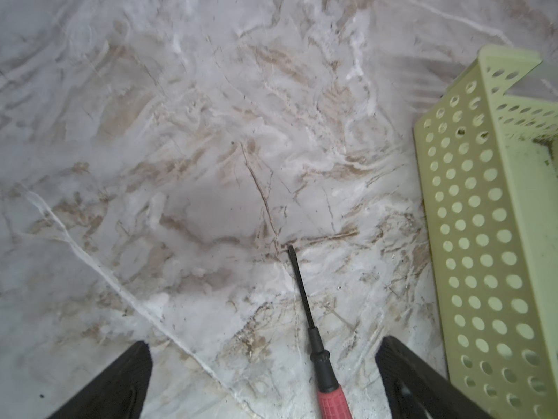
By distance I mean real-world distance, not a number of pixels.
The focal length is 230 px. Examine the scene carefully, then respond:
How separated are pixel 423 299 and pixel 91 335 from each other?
280 mm

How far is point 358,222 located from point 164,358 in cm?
19.7

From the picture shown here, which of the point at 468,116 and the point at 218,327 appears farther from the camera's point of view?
the point at 468,116

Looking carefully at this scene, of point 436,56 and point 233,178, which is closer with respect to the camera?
point 233,178

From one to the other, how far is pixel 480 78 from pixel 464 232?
11.5 cm

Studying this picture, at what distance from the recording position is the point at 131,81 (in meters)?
0.216

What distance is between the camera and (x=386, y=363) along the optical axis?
9.1 centimetres

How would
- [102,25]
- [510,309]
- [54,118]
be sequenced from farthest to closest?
[102,25] → [54,118] → [510,309]

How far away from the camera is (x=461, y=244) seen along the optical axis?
0.206m

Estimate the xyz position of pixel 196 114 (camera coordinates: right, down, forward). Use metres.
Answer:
(-0.080, -0.085, 0.221)

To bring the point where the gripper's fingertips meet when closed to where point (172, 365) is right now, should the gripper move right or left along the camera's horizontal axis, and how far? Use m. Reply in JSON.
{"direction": "left", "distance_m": 0.076}

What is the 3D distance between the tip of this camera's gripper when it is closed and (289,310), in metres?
0.110

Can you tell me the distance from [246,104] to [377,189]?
15.4cm

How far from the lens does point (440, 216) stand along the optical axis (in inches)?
8.88

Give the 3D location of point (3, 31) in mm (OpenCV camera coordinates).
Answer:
(-252, -153, 202)

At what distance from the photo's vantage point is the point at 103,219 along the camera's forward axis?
7.16 inches

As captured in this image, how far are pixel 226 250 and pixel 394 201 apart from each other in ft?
0.567

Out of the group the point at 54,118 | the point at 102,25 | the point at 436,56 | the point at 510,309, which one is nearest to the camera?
the point at 510,309

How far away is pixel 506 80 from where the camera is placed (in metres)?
0.222

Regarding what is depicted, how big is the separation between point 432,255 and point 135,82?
1.060ft

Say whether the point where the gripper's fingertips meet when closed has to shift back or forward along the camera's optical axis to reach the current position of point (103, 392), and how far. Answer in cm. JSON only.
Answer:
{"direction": "back", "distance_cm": 3.1}

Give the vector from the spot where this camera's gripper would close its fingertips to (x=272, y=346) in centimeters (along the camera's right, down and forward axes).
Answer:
(0.0, 5.3, 9.6)

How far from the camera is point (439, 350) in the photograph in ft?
0.715

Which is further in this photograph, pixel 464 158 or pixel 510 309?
pixel 464 158

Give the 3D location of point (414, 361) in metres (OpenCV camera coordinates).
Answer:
(0.044, 0.047, 0.079)

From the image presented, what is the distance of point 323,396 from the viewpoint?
17.6 cm

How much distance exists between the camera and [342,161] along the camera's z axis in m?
0.242
